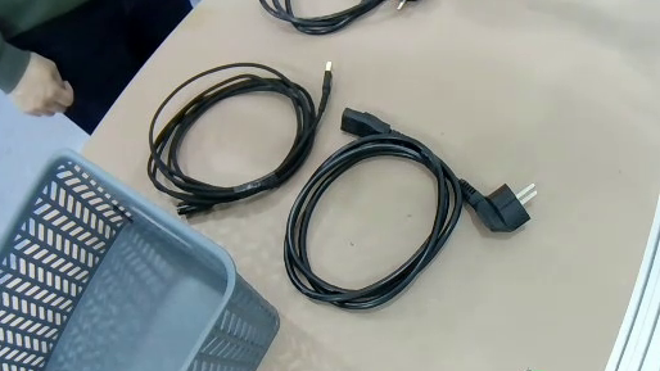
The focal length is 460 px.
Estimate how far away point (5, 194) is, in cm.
145.0
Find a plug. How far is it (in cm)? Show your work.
Location: (500, 211)
Edges: (497, 231), (498, 188)
Size in the image = √((498 - 497)² + (231 - 188)²) = 43 px
Physical size ≈ 3.6 cm
Depth = focal length × physical size / size in the image = 460 × 3.6 / 43 = 38.5 cm
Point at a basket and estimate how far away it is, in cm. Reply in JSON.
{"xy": [154, 330], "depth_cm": 38.3}
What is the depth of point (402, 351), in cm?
36.7
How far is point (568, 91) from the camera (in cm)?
43.3
